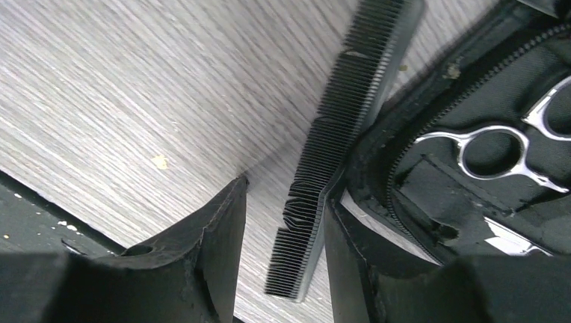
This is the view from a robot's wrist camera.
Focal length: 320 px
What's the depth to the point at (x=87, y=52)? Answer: The camera is 0.120 m from the point at (x=87, y=52).
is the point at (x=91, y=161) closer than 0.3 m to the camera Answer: yes
